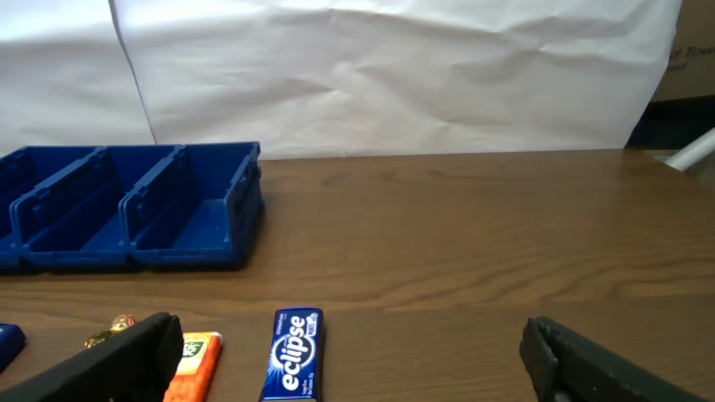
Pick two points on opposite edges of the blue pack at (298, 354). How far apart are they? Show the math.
Real size ≈ 3.7 cm
Edges: (271, 353), (322, 356)
Size in the image = √((322 - 271)² + (356 - 353)²) = 51 px
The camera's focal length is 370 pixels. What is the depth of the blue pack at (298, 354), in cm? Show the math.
Depth = focal length · real size / size in the image = 370 · 3.7 / 51 = 26.8 cm
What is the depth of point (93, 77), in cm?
53.5
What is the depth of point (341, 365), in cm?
27.9
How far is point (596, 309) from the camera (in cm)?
32.4
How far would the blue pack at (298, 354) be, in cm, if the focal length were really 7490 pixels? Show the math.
Depth = focal length · real size / size in the image = 7490 · 3.7 / 51 = 543.4 cm
